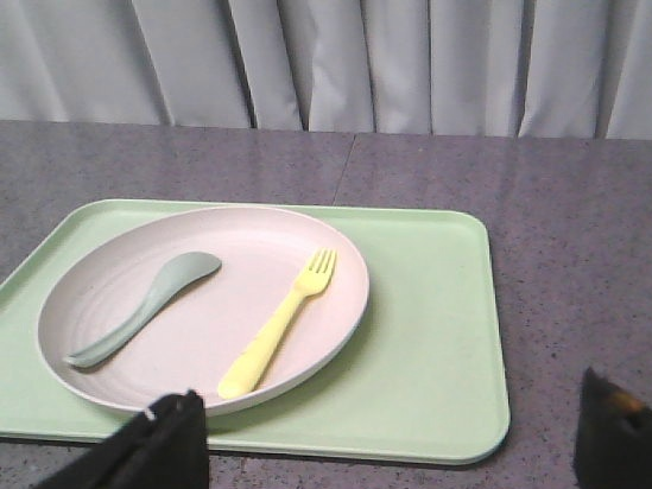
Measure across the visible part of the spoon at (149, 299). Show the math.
Real span ≈ 13.4 cm
Edges: (70, 364), (207, 253)
Span in the image = √((207 - 70)² + (364 - 253)²) = 176 px
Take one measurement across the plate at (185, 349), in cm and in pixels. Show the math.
Real span ≈ 21.8 cm
Edges: (40, 350), (368, 275)
Span in the image = √((368 - 40)² + (350 - 275)²) = 336 px
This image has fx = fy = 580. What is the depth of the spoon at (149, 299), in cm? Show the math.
Depth = focal length · real span / span in the image = 580 · 13.4 / 176 = 44.2 cm
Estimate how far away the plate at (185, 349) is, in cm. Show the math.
Depth = focal length · real span / span in the image = 580 · 21.8 / 336 = 37.6 cm
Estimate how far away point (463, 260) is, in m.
0.487
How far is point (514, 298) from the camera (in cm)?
45.2
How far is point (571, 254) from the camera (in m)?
0.499
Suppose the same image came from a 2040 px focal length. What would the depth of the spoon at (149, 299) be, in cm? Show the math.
Depth = focal length · real span / span in the image = 2040 · 13.4 / 176 = 155.3 cm
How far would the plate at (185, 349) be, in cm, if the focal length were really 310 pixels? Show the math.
Depth = focal length · real span / span in the image = 310 · 21.8 / 336 = 20.1 cm
